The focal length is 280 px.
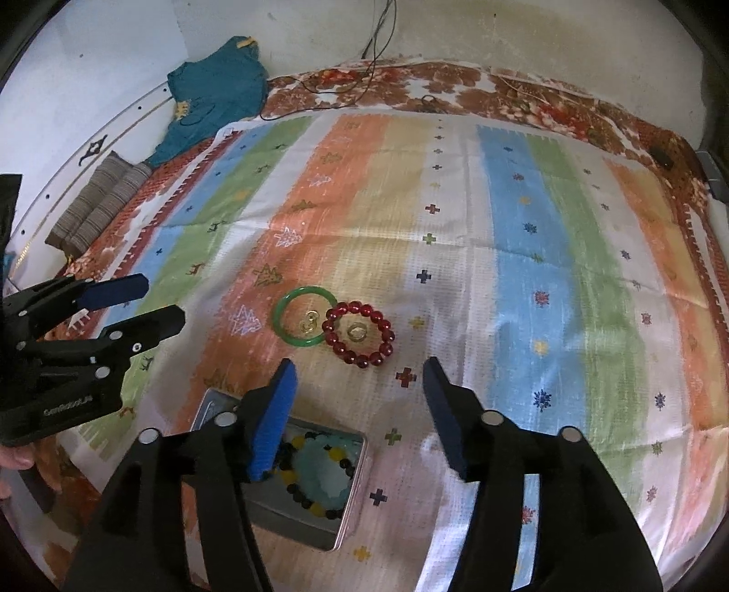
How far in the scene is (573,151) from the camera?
17.20 inches

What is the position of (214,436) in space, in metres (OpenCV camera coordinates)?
(-0.045, 0.042, 0.069)

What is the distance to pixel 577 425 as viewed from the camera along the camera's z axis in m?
0.196

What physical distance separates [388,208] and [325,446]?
305mm

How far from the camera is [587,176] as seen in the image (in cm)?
39.1

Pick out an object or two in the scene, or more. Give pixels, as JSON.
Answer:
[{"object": "folded striped cloth", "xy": [102, 209]}, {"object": "red bracelet", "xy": [358, 334]}, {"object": "metal tin", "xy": [349, 517]}, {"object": "bangle", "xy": [304, 319]}]

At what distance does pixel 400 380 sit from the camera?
25.4 centimetres

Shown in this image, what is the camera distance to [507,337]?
10.19 inches

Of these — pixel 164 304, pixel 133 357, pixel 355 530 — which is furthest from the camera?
pixel 164 304

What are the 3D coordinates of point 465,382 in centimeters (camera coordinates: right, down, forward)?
(9.5, 7.9, 24.1)

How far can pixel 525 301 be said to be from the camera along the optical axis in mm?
276

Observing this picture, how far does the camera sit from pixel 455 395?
91mm

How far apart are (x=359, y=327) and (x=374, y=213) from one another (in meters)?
0.171

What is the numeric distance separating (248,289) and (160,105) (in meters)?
1.074

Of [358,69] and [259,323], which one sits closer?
[259,323]

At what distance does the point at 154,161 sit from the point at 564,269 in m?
1.080

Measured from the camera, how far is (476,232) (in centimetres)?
33.2

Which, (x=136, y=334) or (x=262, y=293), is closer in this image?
(x=136, y=334)
